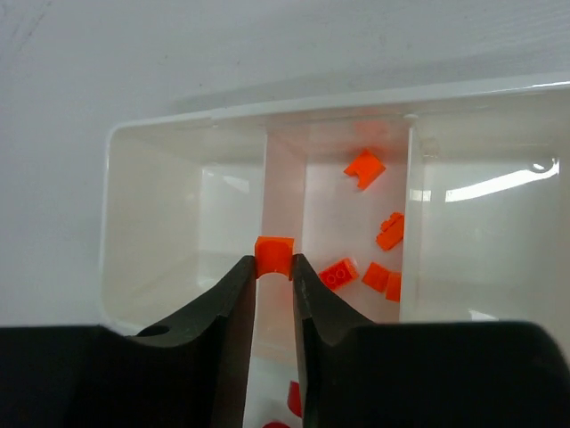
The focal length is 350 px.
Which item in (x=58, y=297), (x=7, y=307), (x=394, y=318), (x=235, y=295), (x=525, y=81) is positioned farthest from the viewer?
(x=7, y=307)

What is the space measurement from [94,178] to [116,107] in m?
0.09

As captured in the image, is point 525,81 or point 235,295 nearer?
point 235,295

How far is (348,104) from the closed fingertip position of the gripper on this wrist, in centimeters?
8.3

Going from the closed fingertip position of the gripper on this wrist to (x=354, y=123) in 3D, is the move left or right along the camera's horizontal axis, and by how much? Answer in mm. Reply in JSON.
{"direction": "right", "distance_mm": 41}

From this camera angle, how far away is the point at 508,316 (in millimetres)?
213

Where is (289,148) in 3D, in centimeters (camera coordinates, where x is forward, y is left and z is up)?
(24.6, -0.2, 4.8)

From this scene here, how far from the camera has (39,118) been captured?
45.8cm

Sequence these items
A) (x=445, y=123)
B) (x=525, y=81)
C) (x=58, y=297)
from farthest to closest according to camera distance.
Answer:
(x=58, y=297)
(x=445, y=123)
(x=525, y=81)

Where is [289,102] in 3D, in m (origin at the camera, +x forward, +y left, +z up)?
(0.183, -0.001, 0.059)

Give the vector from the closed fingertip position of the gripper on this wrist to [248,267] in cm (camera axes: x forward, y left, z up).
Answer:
(-2.3, 0.8, 0.1)

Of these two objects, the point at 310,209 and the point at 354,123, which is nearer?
the point at 354,123

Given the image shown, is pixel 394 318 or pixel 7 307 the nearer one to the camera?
pixel 394 318

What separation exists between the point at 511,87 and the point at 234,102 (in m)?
0.23

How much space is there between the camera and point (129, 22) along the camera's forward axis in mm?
382

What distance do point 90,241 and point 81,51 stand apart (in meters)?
0.23

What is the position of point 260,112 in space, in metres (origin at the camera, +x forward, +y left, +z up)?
(0.191, 0.014, 0.056)

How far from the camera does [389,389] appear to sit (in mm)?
31

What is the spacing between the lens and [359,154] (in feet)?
0.79

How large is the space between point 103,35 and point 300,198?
1.065 feet

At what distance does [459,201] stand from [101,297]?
256 millimetres

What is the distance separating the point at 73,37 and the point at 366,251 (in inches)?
17.37

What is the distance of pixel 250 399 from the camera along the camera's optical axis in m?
0.30

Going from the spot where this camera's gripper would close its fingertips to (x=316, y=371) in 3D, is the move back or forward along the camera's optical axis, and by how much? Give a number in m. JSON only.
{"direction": "back", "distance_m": 0.100}

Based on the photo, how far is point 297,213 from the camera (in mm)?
262

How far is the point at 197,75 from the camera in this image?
1.099ft

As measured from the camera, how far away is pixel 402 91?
158mm
